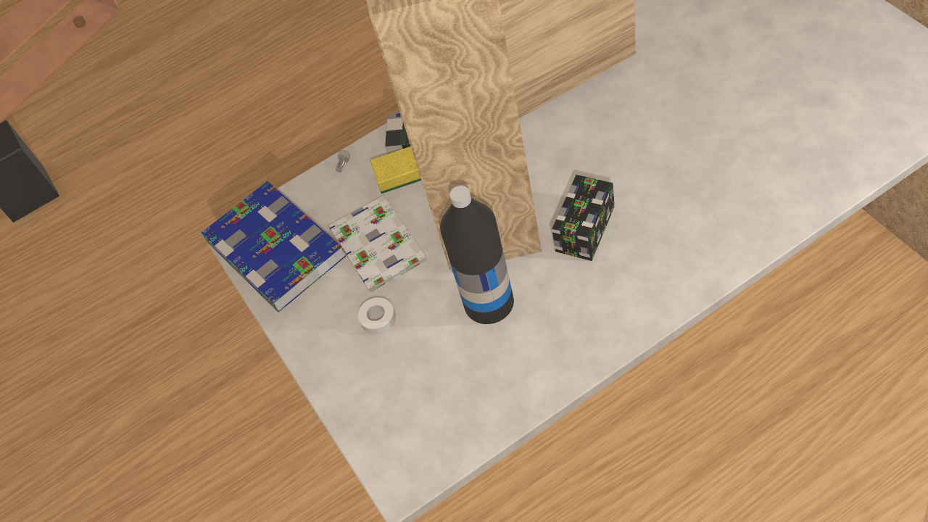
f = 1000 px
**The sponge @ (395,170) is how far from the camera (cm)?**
approx. 190 centimetres

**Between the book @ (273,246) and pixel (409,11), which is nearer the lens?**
pixel (409,11)

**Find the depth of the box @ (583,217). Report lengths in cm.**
approx. 173 centimetres

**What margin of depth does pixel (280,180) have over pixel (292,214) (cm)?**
approx. 92 centimetres

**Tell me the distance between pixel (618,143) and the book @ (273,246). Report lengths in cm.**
approx. 67 centimetres

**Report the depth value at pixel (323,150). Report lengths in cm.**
approx. 285 centimetres

